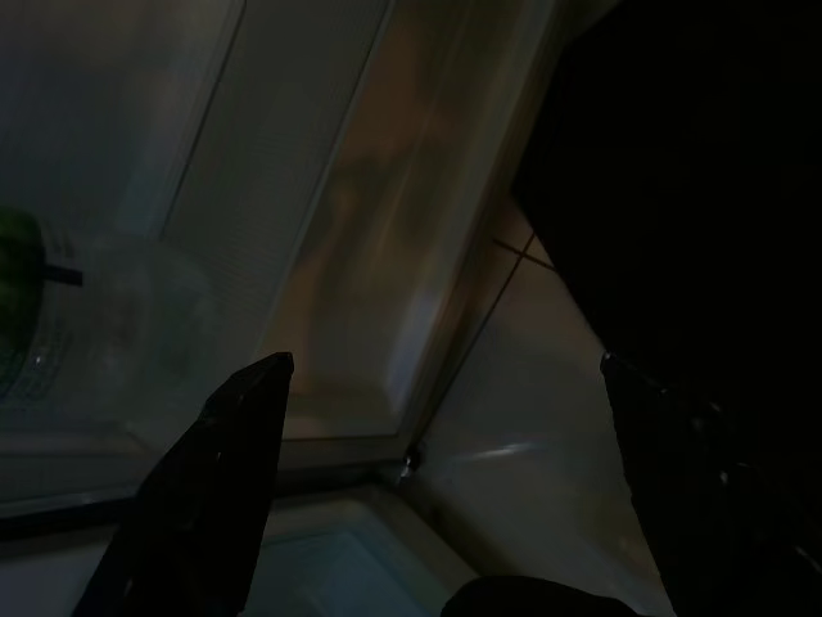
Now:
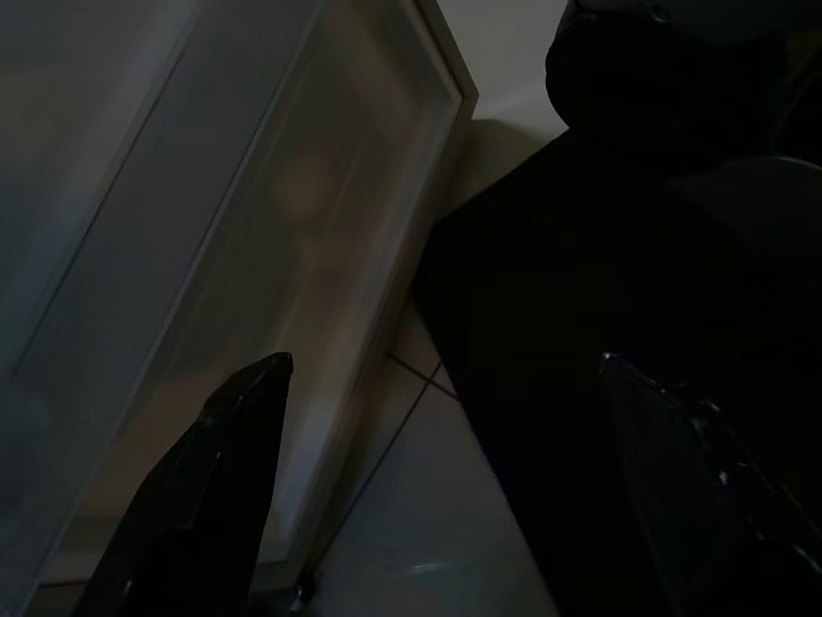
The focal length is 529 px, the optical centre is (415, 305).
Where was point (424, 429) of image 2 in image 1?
[520, 305]
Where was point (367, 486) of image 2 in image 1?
[466, 363]
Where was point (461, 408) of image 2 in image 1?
[558, 280]
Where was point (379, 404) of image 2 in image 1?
[471, 284]
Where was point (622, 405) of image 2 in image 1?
on the gripper
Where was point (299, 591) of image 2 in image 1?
[408, 460]
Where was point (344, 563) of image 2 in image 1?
[449, 434]
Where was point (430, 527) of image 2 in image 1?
[532, 396]
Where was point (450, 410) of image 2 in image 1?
[546, 284]
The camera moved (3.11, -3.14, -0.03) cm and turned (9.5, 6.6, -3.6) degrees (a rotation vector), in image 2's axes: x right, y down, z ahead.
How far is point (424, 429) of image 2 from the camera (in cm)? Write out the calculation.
In image 1: (520, 305)
Lens distortion: small
Without the rotation = (520, 305) rotated by (-9.5, -6.6, 3.6) degrees = (456, 398)
Disparity in x = 456 − 424 = 32 px
Pixels from centre = 456 − 415 = 41 px
Depth = (focal length × move right − pixels from centre × move ahead) / disparity = (529 × 3.11 − 41 × (-0.03)) / 32 = (1645.19 − (-1.23)) / 32 = 1646.42 / 32 = 51.5 cm
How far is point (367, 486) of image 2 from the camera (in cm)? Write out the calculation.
In image 1: (466, 363)
Lens distortion: small
Without the rotation = (466, 363) rotated by (-9.5, -6.6, 3.6) degrees = (399, 455)
Disparity in x = 399 − 367 = 32 px
Pixels from centre = 399 − 415 = -16 px
Depth = (focal length × move right − pixels from centre × move ahead) / disparity = (529 × 3.11 − (-16) × (-0.03)) / 32 = (1645.19 − 0.48) / 32 = 1644.71 / 32 = 51.4 cm
